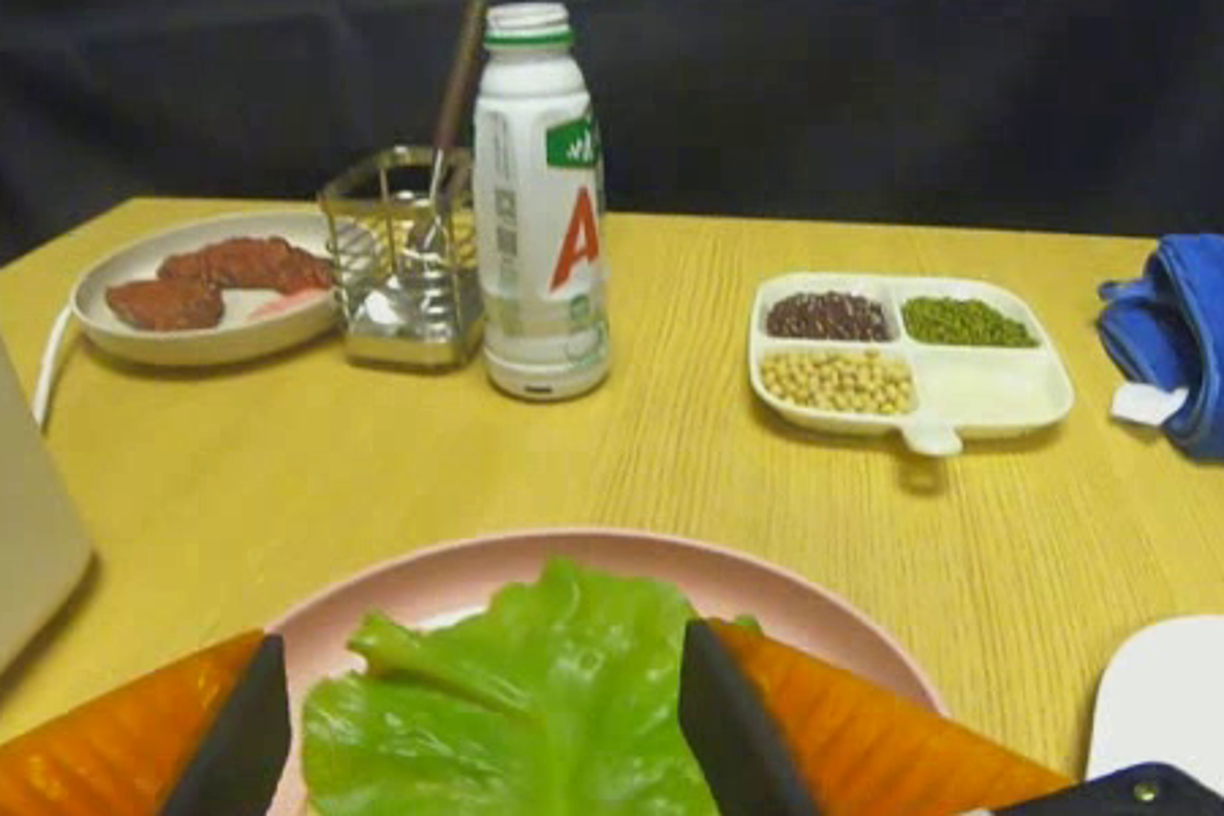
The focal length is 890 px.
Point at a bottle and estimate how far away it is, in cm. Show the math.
Pixel: (542, 202)
Edges: (471, 204), (602, 198)
Span in pixels = √((602 − 471)² + (204 − 198)²) = 131 px
Actual span ≈ 5.7 cm
Distance = focal length × actual span / span in pixels = 890 × 5.7 / 131 = 38.7 cm
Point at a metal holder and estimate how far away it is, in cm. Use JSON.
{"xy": [401, 257], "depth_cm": 45.2}
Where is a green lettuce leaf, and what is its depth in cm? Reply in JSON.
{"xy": [515, 814], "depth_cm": 17.3}
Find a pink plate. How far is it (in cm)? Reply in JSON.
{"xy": [461, 578], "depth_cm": 27.8}
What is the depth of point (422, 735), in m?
0.198
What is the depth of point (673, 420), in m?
0.393
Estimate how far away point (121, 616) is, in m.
0.293
